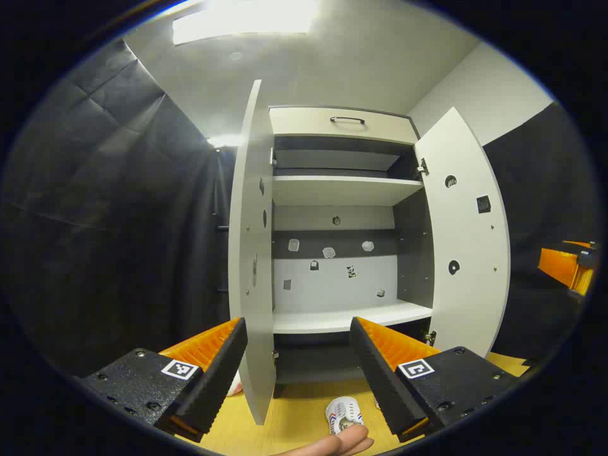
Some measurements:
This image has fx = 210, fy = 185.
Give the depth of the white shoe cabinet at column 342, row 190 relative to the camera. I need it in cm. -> 13.5 cm
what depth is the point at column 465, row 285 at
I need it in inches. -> 3.0 in
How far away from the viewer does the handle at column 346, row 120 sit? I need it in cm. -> 13.4 cm
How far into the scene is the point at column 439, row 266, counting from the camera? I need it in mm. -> 103 mm
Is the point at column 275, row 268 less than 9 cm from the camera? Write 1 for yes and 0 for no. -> 0
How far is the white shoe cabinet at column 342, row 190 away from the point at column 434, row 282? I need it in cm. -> 9.4 cm
